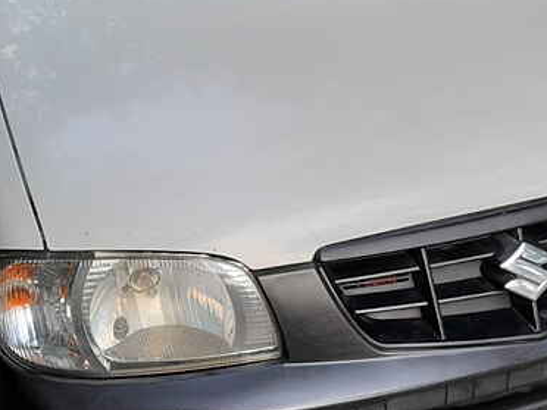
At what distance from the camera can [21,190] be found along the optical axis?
1.59m

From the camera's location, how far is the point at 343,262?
1504 millimetres

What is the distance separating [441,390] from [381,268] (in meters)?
0.23

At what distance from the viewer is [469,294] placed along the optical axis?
1582mm

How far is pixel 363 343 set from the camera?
1505 mm

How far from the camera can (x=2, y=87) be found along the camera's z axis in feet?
6.01

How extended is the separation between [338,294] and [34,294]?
49 cm

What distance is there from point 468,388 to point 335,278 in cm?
30

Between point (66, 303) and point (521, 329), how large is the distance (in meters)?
0.76

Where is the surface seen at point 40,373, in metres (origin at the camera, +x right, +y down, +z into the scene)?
(-0.37, 0.27, 1.54)

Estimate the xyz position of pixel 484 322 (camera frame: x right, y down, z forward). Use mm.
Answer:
(360, 201, 1574)

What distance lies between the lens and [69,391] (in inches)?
59.7

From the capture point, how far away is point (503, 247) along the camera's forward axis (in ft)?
5.16

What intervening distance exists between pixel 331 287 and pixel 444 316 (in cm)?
22

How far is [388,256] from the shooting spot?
60.8 inches

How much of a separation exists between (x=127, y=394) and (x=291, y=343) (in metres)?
0.27

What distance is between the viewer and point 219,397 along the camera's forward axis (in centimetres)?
149

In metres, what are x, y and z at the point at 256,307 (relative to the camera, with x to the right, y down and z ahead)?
(-0.03, 0.17, 1.51)
